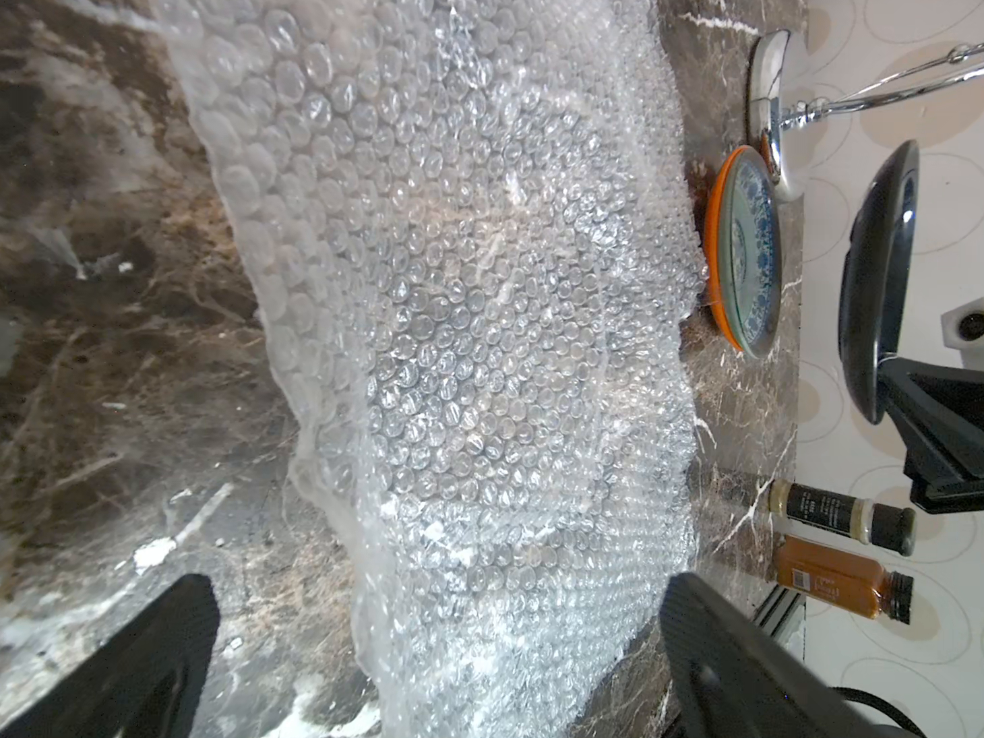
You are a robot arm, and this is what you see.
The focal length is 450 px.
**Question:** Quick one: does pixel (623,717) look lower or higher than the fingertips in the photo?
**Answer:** In the photo, pixel (623,717) appears lower than the fingertips.

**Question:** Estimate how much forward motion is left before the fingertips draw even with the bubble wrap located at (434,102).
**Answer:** The approach-axis offset between the TCP and the bubble wrap located at (434,102) is 13.3 cm.

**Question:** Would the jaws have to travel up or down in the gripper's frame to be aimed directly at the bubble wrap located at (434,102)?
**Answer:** In the end effector's frame, the vertical direction toward the bubble wrap located at (434,102) is up.

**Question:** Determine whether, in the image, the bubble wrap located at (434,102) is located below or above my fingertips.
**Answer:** In the image, the bubble wrap located at (434,102) is above the fingertips.

